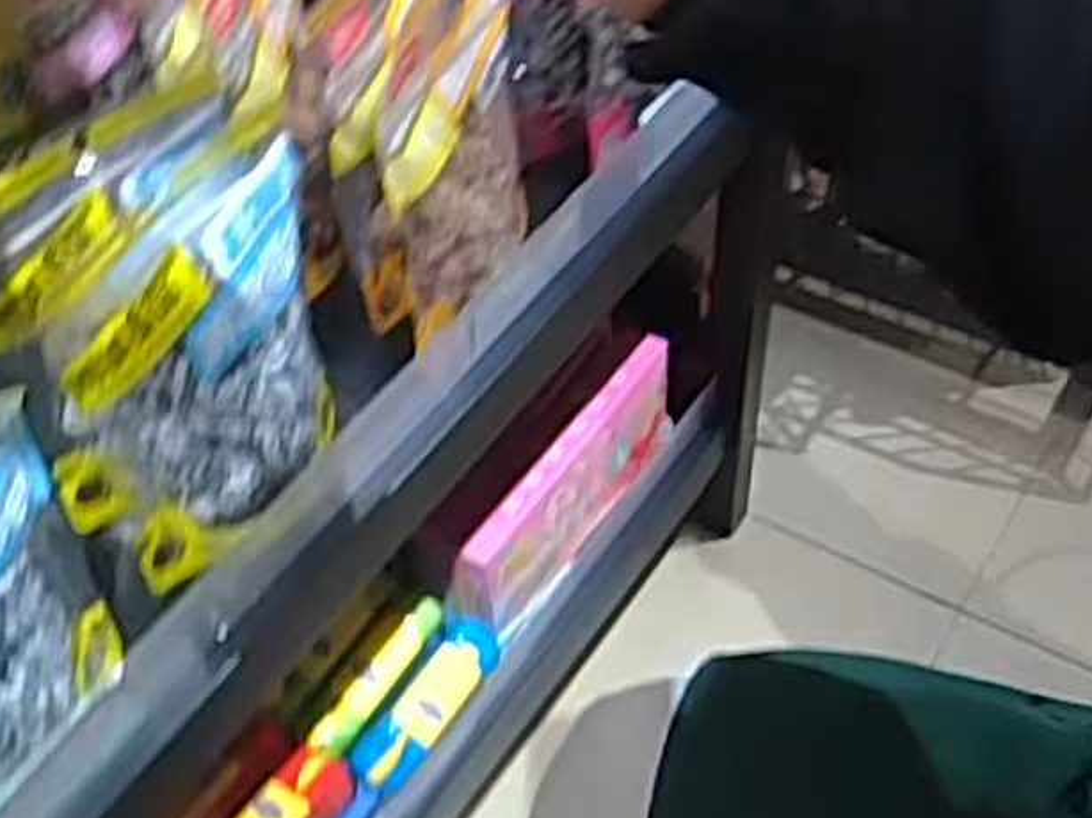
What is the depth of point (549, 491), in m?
0.784
